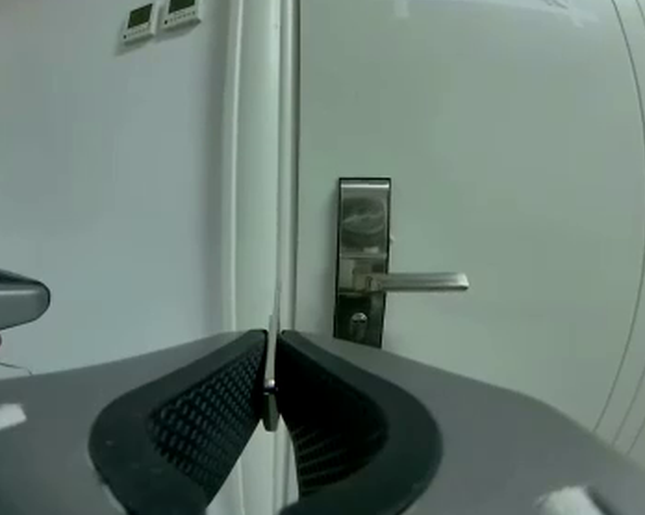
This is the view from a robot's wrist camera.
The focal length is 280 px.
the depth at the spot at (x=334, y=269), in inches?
Its depth is about 15.3 inches.
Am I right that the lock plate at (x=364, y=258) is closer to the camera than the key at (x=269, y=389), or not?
No
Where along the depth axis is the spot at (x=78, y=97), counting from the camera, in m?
Roughly 0.409 metres from the viewpoint.
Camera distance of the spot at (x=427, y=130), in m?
0.334 metres.
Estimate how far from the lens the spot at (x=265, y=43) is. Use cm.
Around 32.8 centimetres.
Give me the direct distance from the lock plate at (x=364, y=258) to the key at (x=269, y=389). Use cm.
Close to 27.5 centimetres.
